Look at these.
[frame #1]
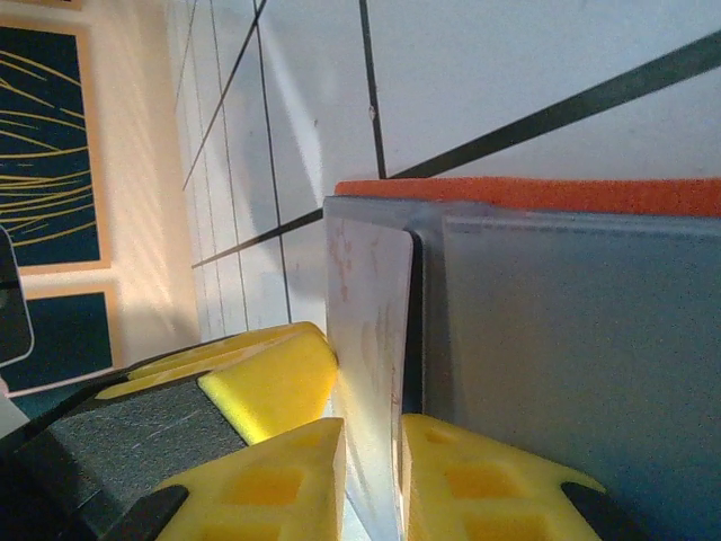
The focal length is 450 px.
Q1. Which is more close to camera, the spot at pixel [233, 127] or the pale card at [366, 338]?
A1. the pale card at [366, 338]

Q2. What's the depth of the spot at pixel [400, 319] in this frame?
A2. 94mm

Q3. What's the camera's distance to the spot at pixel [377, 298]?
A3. 104mm

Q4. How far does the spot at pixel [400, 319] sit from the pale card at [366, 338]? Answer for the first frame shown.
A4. 20mm

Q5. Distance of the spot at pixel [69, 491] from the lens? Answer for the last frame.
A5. 105mm

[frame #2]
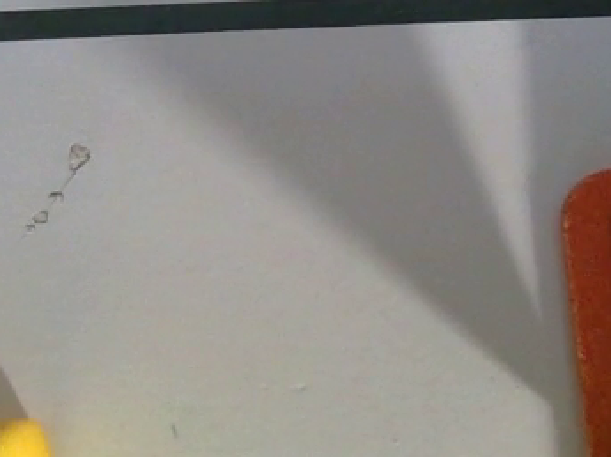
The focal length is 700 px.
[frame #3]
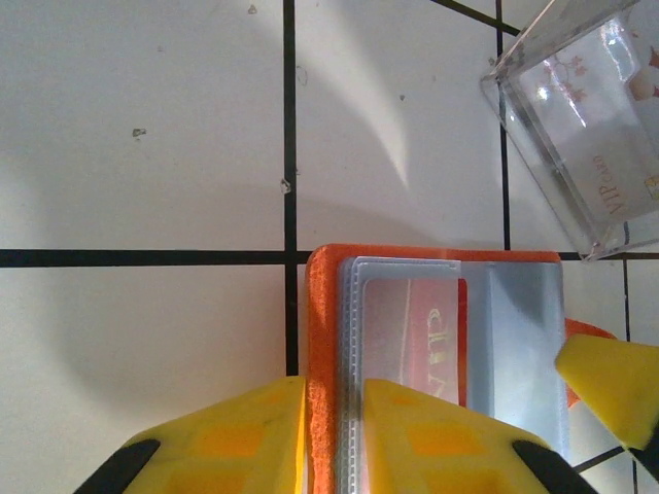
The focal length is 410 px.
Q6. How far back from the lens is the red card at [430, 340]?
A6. 120mm

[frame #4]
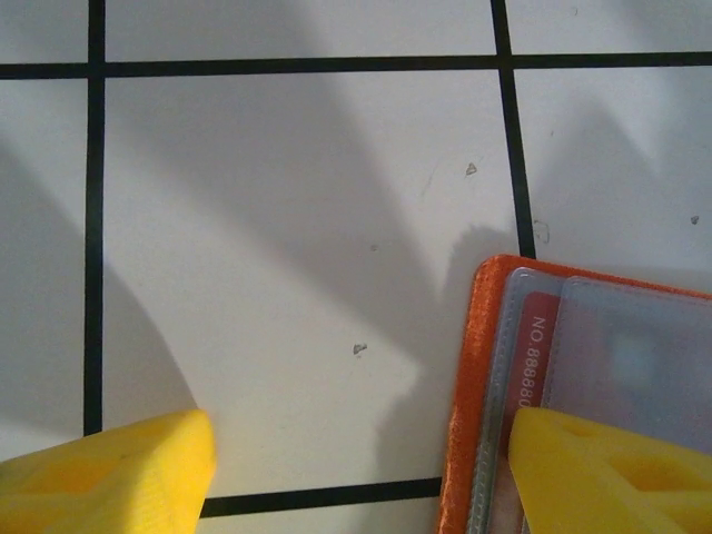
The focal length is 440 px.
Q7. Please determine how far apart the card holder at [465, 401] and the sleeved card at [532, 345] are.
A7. 20mm

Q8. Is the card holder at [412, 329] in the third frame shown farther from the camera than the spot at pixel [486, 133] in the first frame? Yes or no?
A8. yes

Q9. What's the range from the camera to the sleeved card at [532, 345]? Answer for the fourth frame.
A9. 99mm

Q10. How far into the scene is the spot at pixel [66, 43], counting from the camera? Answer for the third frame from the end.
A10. 93mm

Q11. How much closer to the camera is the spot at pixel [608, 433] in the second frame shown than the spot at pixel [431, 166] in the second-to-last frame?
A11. 53mm

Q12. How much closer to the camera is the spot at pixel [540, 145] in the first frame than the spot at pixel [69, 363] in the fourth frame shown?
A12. 22mm

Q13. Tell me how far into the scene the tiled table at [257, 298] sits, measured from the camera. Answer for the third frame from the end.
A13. 96mm

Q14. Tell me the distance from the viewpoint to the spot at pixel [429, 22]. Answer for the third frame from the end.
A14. 94mm

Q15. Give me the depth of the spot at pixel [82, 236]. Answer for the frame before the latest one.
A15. 94mm

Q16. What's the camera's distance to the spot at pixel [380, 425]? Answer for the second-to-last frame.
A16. 69mm

